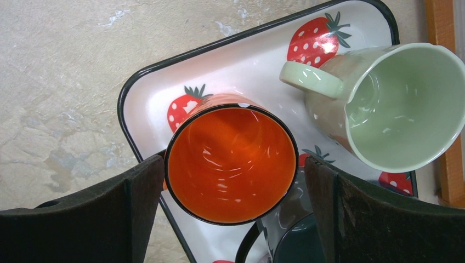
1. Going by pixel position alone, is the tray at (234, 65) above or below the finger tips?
Above
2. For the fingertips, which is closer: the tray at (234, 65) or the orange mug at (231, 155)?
Nearer: the orange mug
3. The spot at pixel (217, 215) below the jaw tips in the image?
Yes
